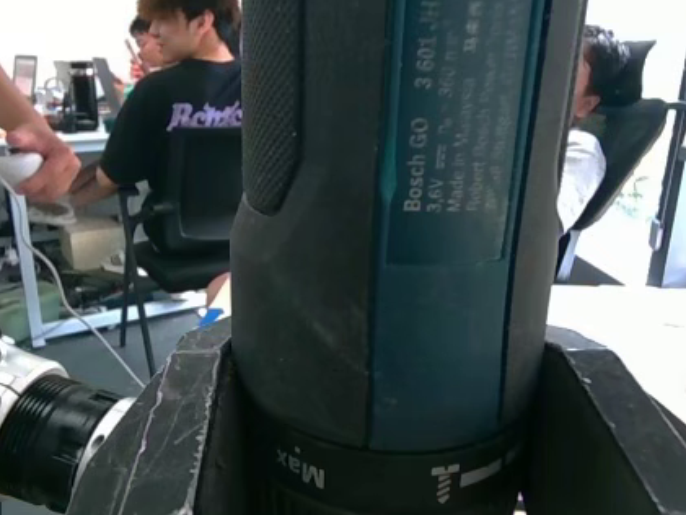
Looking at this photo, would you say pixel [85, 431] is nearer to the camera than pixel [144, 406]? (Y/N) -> N
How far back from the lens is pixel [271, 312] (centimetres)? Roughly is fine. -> 7 cm
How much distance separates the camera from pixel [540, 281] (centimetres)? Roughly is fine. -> 7 cm
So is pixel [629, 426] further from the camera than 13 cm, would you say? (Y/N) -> N
